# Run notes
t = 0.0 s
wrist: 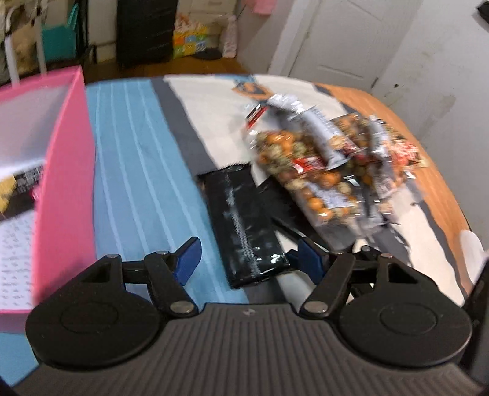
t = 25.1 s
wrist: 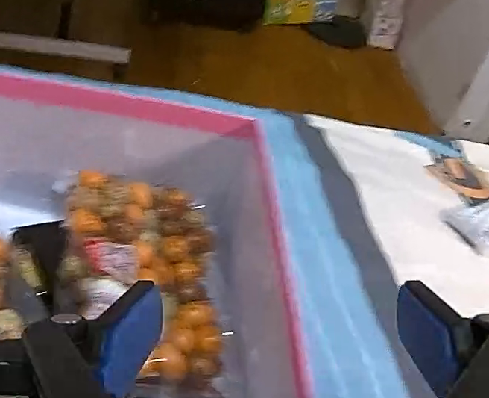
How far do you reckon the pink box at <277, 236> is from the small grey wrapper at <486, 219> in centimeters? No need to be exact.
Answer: 28 centimeters.
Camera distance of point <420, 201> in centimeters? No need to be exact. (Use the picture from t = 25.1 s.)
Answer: 50 centimeters.
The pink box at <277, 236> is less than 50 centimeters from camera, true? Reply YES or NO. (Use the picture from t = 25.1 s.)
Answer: YES.
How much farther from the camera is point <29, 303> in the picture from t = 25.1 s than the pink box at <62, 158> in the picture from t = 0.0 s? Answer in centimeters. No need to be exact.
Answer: 17 centimeters.
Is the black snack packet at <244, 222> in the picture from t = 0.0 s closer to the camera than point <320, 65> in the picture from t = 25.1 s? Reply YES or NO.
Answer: YES.
